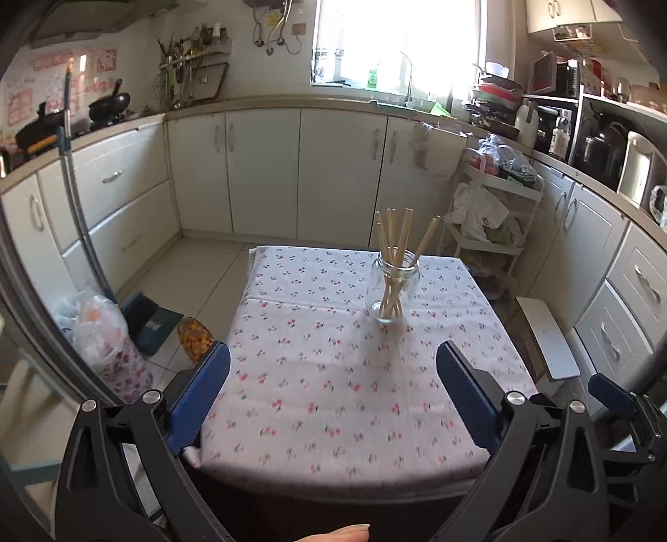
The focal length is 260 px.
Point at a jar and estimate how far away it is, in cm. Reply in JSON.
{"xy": [392, 284], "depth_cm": 39.6}
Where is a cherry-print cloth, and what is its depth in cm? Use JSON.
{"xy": [332, 401], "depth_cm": 31.8}
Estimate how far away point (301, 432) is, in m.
0.275
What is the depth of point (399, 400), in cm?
32.3
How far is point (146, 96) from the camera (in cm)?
112.9
